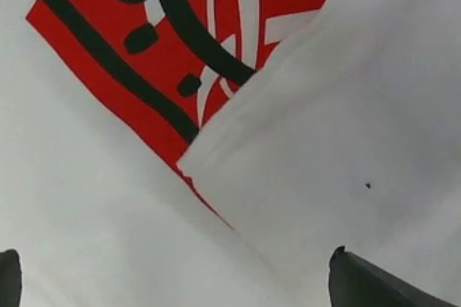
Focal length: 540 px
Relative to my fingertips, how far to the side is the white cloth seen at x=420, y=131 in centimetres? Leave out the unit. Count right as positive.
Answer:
7.2
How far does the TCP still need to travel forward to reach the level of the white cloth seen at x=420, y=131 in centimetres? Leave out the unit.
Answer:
3.3
